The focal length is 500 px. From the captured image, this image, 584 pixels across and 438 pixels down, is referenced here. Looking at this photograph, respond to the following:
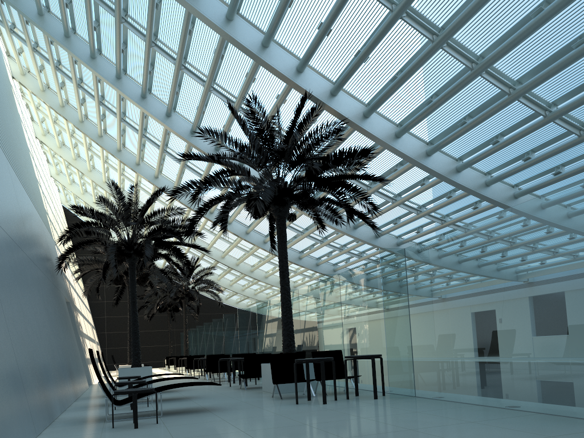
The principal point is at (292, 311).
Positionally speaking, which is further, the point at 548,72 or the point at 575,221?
the point at 548,72

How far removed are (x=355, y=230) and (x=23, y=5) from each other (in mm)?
13007

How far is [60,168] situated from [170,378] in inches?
1064

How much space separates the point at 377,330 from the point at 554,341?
4275 mm

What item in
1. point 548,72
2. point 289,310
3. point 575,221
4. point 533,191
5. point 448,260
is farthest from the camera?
point 533,191

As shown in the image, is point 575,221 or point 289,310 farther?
point 289,310

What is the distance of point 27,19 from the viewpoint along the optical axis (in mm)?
15808

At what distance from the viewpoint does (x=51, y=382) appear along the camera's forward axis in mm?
8961

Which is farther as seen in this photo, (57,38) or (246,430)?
(57,38)

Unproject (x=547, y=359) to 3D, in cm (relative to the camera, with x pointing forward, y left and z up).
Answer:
(601, -309, -58)

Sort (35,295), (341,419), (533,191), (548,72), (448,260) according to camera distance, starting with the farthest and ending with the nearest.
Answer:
(533,191), (35,295), (548,72), (448,260), (341,419)

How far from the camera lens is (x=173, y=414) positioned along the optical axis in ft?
26.6

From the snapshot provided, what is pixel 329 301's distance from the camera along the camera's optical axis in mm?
11464

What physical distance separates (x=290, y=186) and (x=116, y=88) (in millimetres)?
8646

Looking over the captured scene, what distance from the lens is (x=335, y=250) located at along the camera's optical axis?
71.7 feet

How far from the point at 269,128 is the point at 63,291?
10.4 metres

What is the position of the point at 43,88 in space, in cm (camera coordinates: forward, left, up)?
(2102, 1052, 944)

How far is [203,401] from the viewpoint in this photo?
33.2 ft

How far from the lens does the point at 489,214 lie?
15.8m

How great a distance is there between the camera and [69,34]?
51.9 ft

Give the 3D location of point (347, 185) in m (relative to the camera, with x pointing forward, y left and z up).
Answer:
(12.19, -1.36, 3.10)

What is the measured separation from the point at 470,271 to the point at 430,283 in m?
0.99

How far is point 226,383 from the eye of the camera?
15379 mm
